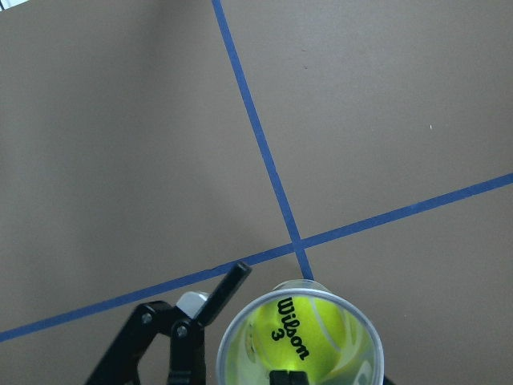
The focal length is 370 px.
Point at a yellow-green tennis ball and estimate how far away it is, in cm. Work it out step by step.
Position in the image: (298, 330)
Endpoints: (253, 322), (340, 347)
Size in the image = sqrt((340 - 253)**2 + (347 - 322)**2) = 91 px
Physical size ~ 4.3 cm
Distance from the camera = focal length * physical size / size in the image = 370 * 4.3 / 91 = 17.5 cm
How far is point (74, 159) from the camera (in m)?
0.438
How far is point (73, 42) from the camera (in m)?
0.461
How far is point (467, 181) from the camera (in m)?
0.379
